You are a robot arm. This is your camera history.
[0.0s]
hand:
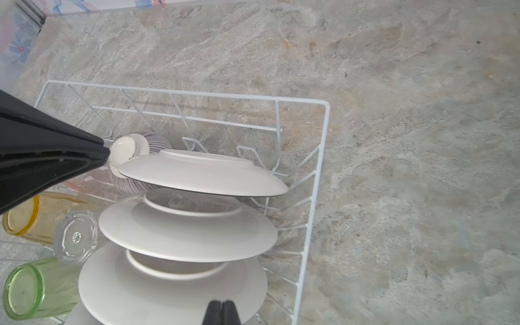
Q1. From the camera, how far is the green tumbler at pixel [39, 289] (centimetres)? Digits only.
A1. 23.9

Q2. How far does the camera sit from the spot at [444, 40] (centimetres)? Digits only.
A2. 41.4

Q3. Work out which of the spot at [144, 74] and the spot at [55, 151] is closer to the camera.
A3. spot at [55, 151]

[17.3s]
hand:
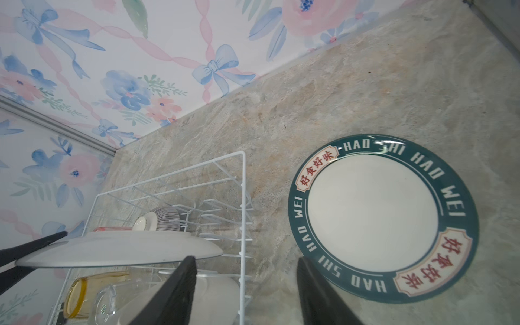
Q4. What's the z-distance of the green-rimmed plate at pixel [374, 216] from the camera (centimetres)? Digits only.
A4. 24.4

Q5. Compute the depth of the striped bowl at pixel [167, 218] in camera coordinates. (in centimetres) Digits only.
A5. 38.7

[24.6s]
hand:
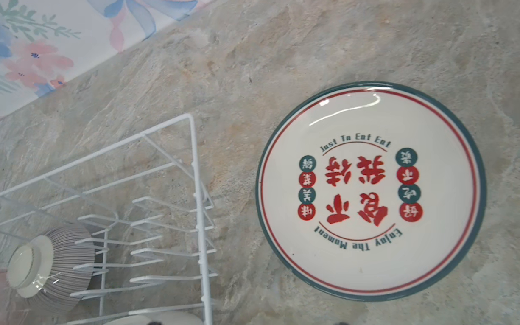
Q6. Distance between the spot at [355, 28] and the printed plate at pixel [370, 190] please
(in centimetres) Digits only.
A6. 19.8

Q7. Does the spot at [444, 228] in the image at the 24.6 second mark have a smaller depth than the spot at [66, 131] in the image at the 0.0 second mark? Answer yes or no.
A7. no

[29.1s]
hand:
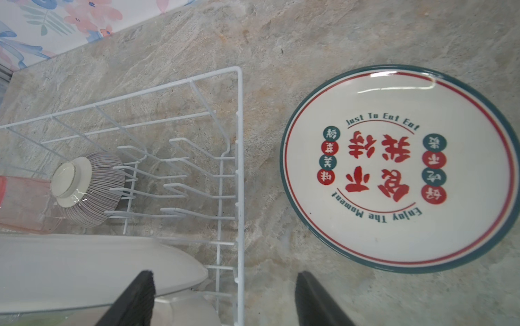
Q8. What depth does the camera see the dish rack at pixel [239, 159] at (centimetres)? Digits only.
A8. 19.7

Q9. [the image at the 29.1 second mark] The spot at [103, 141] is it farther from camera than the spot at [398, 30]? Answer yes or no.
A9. yes

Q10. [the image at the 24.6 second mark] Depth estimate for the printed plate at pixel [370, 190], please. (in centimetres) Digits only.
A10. 28.4

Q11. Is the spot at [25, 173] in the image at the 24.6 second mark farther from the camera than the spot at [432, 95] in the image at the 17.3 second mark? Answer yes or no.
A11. yes

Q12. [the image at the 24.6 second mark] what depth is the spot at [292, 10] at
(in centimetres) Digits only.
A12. 41.3

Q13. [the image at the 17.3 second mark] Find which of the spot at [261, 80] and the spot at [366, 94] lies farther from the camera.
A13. spot at [261, 80]

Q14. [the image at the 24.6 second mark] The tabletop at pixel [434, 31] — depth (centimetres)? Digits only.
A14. 32.8

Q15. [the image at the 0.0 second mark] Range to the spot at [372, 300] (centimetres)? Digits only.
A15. 30.5

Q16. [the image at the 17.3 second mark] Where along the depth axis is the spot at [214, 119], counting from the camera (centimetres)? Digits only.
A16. 52.5

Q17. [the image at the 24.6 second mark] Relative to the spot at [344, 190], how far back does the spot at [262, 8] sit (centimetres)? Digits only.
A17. 14.3

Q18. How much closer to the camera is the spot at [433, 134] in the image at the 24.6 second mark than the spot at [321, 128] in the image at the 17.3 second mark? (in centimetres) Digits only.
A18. 6.9

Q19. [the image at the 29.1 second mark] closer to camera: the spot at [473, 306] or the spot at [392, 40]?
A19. spot at [473, 306]

